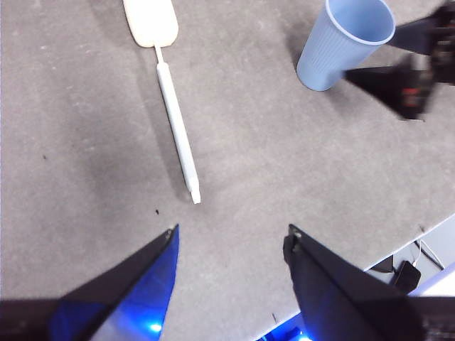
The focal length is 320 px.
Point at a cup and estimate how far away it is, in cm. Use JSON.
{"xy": [324, 63], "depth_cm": 39.2}
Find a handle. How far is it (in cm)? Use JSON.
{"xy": [180, 138], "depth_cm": 34.9}
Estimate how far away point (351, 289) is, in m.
0.08
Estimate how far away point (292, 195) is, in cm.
37.7
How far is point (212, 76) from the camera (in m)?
0.41
